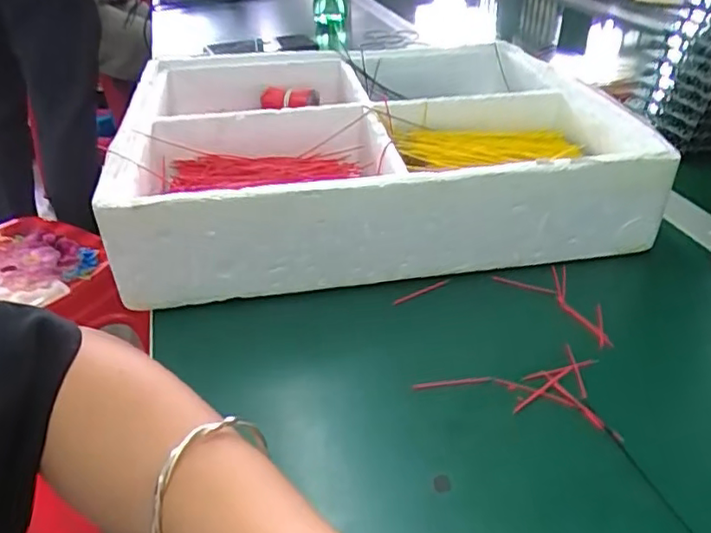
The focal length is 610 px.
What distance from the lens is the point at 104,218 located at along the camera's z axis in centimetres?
36.7

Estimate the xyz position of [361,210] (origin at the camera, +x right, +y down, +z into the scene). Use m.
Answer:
(0.004, -0.034, 0.375)

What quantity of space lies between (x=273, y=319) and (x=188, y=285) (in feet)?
0.197

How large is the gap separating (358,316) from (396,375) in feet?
0.200

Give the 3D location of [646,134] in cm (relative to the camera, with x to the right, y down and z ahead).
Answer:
(20.6, -9.4, 42.7)

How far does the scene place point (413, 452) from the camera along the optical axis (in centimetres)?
30.4

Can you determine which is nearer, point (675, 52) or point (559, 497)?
point (559, 497)

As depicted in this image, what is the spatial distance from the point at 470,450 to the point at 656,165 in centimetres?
23.0

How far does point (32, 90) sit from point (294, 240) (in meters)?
1.521

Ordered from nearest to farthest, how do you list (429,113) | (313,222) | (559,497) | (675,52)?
1. (559,497)
2. (313,222)
3. (429,113)
4. (675,52)

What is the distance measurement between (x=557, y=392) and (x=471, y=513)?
0.088 meters

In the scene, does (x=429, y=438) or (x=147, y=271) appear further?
(x=147, y=271)

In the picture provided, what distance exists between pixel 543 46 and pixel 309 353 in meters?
1.117

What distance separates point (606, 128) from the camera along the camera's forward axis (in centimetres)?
47.1

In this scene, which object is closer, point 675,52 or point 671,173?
point 671,173

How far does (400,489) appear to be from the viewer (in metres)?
0.291

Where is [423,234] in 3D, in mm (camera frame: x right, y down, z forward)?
(45, -21, 397)

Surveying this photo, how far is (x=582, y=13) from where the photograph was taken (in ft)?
4.181

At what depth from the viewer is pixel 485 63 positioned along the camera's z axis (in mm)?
682

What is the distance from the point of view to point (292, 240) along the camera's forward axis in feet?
1.259

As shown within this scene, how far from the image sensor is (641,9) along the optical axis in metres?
1.295

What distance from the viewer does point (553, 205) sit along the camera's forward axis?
0.396m

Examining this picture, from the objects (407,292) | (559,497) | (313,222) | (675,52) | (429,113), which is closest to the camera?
(559,497)
